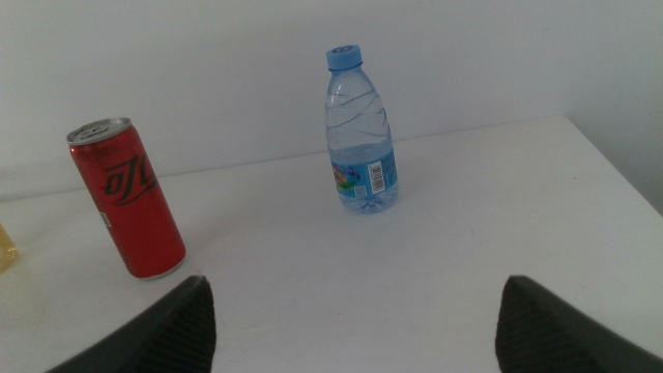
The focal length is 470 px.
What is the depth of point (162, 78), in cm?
61.2
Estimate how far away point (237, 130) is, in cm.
64.4
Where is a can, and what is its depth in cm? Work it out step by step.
Location: (127, 197)
Edges: (94, 121), (162, 274)
Apparent size = sqrt((162 - 94)^2 + (274 - 121)^2) = 167 px
Actual size ≈ 15.6 cm
Depth = focal length * actual size / apparent size = 470 * 15.6 / 167 = 43.9 cm
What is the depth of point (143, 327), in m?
0.089
